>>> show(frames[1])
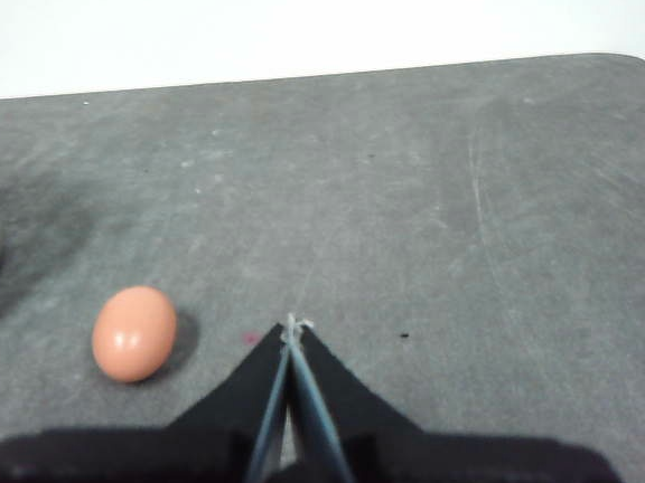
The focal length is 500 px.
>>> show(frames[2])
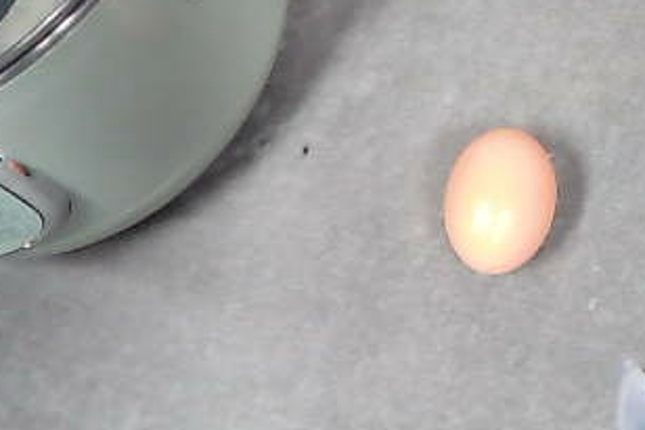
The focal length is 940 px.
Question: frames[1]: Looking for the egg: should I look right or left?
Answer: left

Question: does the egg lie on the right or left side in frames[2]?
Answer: right

